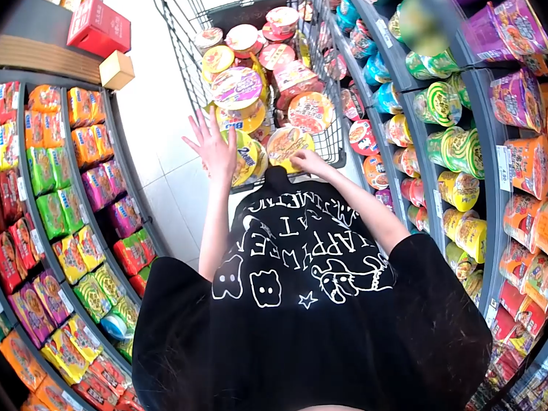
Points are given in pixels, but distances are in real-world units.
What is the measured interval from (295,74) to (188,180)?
3.278 ft

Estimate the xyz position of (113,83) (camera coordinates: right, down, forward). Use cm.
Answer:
(-116.9, -85.6, 111.4)

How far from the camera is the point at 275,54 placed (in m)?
0.595

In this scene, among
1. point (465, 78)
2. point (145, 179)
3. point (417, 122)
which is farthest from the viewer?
point (145, 179)

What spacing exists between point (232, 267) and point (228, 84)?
479 millimetres

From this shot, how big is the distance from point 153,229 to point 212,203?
119.2 centimetres

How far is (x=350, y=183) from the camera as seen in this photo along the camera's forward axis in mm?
454

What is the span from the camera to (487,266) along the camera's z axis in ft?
1.201

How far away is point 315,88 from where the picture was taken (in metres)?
0.598

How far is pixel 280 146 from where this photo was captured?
24.64 inches

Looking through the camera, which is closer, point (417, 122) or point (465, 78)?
point (465, 78)

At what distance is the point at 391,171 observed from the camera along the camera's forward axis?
879 millimetres

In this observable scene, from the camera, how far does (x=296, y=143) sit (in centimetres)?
62.1

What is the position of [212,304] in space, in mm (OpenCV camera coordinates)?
(-65, 101, 209)

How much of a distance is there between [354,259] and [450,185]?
523 millimetres

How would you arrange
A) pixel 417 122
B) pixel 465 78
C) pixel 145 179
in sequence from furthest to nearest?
pixel 145 179 → pixel 417 122 → pixel 465 78

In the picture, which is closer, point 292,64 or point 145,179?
point 292,64

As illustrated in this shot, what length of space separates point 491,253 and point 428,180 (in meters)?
0.324

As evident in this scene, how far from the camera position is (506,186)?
276 millimetres

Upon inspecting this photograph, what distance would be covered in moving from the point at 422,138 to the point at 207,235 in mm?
654

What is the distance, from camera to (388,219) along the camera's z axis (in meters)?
0.362

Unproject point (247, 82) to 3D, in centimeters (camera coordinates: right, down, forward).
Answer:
(-7.5, -31.8, 51.9)
